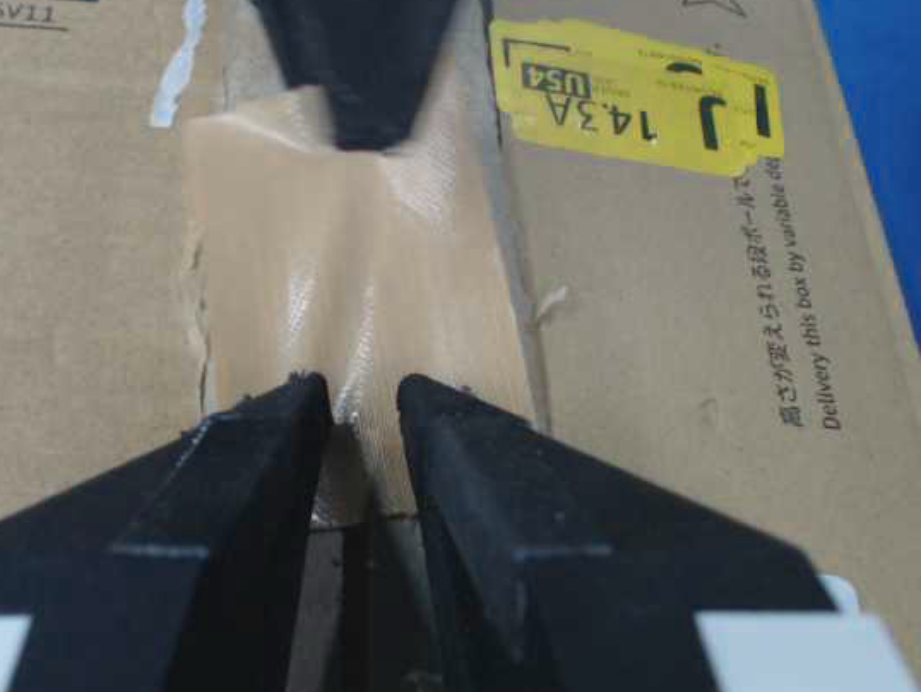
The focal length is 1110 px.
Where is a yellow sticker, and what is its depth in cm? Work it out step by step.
Location: (632, 98)
Edge pixels: (493, 70), (781, 125)
Apparent size = √((781 - 493)² + (125 - 70)²) = 293 px
Actual size ≈ 6.1 cm
Depth = focal length × actual size / apparent size = 1110 × 6.1 / 293 = 23.1 cm
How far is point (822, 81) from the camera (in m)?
0.235
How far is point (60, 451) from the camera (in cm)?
17.0
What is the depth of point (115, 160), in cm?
19.6
